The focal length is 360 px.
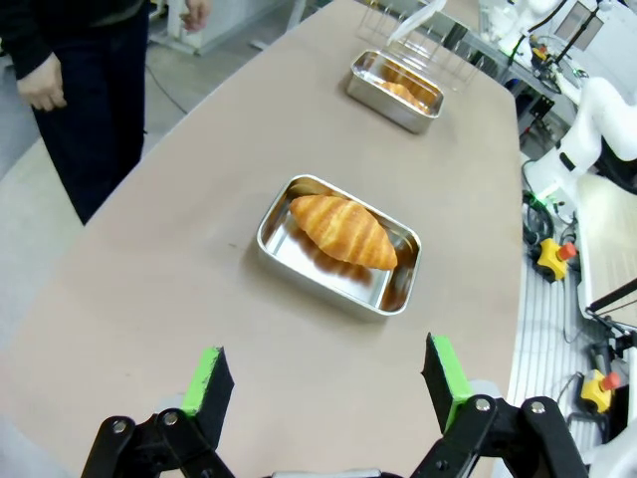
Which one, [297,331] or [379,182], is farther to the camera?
[379,182]

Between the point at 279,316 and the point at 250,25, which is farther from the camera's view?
the point at 250,25

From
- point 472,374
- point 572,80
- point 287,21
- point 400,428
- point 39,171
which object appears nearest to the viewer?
point 400,428

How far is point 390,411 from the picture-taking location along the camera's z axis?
0.381m

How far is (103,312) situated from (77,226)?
120.1 cm

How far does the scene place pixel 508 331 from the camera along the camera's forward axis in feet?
1.614

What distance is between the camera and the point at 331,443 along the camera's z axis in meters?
0.345

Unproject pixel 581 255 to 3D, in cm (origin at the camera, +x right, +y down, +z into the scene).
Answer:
(73.3, 3.1, 81.9)

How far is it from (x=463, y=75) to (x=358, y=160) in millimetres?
559

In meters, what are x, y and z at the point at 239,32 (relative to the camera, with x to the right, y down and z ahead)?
(-0.554, -1.483, 2.190)

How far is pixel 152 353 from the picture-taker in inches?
13.17

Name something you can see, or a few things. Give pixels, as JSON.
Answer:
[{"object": "container", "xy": [300, 260]}]

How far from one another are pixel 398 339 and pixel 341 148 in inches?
11.98

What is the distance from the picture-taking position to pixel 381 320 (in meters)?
0.433

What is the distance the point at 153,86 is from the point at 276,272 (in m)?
1.785

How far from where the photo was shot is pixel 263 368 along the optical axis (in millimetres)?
363

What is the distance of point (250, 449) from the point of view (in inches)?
12.51

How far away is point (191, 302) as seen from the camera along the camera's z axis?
1.227 feet
